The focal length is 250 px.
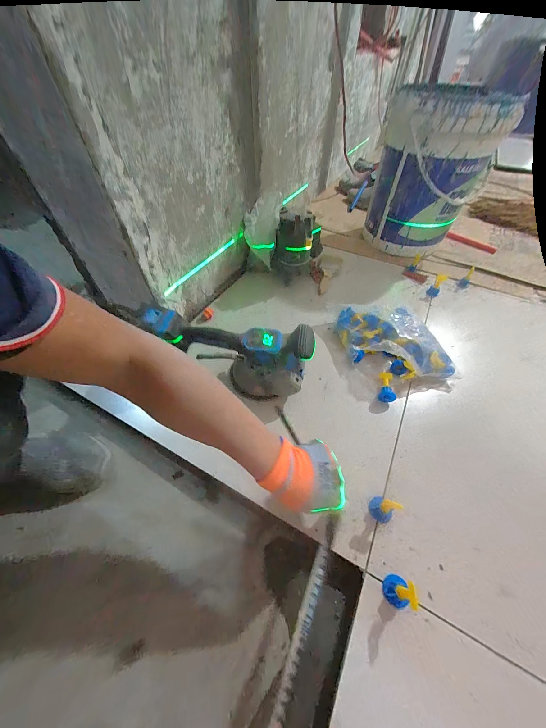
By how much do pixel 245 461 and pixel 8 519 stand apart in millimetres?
419

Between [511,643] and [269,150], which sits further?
[269,150]

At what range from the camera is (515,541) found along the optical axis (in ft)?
1.178

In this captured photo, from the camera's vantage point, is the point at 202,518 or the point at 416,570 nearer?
the point at 416,570

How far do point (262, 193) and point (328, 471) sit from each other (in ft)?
2.276

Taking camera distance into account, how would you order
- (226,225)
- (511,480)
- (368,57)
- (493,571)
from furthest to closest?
1. (368,57)
2. (226,225)
3. (511,480)
4. (493,571)

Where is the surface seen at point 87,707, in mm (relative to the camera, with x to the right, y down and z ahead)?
(-213, 393, 289)

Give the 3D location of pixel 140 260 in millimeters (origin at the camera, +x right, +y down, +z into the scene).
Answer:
(-237, -185, 451)

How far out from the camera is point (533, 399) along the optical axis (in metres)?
0.514

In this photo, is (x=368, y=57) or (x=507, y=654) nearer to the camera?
(x=507, y=654)

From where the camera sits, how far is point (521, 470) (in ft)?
1.393

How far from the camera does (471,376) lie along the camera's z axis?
0.544 m

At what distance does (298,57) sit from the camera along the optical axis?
0.675 m

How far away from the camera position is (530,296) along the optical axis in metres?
0.676

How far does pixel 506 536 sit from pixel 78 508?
2.160 feet

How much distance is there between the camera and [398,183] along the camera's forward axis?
2.303 ft

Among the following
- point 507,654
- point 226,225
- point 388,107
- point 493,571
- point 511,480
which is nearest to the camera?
point 507,654

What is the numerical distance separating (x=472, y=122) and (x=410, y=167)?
0.141 meters

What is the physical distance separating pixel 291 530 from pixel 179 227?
22.75 inches

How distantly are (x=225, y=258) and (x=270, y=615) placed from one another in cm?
71.6

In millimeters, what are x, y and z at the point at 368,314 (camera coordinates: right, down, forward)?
(220, -115, 582)

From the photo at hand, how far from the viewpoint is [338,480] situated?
314 millimetres

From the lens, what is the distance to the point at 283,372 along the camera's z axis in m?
0.460
